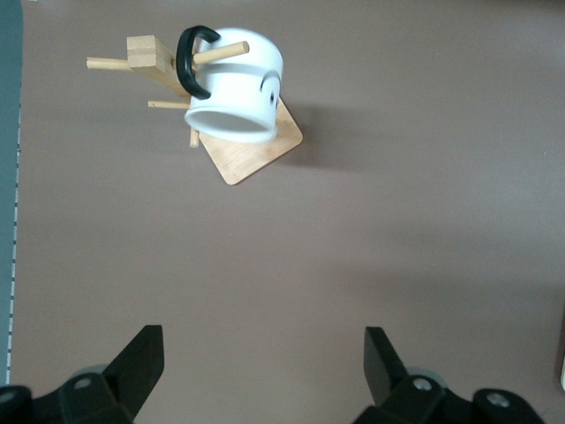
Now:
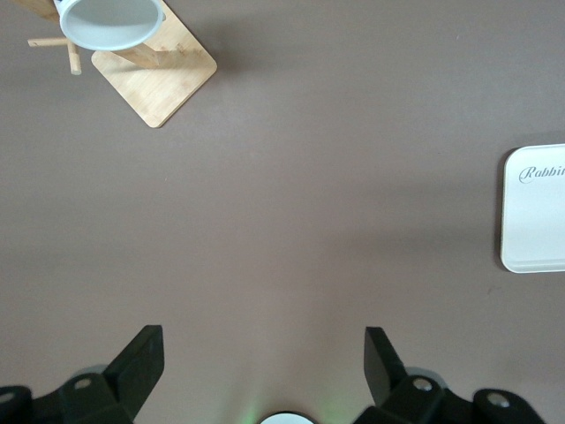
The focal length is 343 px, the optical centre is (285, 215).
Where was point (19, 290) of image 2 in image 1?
[65, 311]
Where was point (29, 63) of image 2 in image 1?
[129, 106]
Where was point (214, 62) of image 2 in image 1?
[300, 135]
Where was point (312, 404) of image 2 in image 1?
out of view
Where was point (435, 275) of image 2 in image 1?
[486, 382]
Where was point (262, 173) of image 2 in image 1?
[326, 246]
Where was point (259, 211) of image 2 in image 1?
[316, 283]
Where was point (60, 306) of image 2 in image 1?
[99, 336]
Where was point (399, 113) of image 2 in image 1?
[473, 214]
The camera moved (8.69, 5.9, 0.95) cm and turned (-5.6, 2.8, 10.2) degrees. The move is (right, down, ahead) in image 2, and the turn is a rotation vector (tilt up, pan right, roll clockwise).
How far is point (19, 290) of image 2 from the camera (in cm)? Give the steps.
Same point in image 1: (65, 311)
Lens distortion: small
With the camera's turn undone = (65, 311) rotated by (5.6, -2.8, -10.2) degrees = (65, 317)
Disparity in x = 65 - 19 = 46 px
Pixels from centre = 65 - 285 = -220 px
Depth = (focal length · move right - pixels from centre · move ahead) / disparity = (343 · 8.69 - (-220) · 0.95) / 46 = (2980.67 - (-209)) / 46 = 3189.67 / 46 = 69.3 cm
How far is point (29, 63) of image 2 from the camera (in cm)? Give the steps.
Same point in image 1: (129, 106)
Lens distortion: small
With the camera's turn undone = (129, 106) rotated by (5.6, -2.8, -10.2) degrees = (82, 98)
Disparity in x = 82 - 29 = 53 px
Pixels from centre = 82 - 285 = -203 px
Depth = (focal length · move right - pixels from centre · move ahead) / disparity = (343 · 8.69 - (-203) · 0.95) / 53 = (2980.67 - (-192.85)) / 53 = 3173.52 / 53 = 59.9 cm
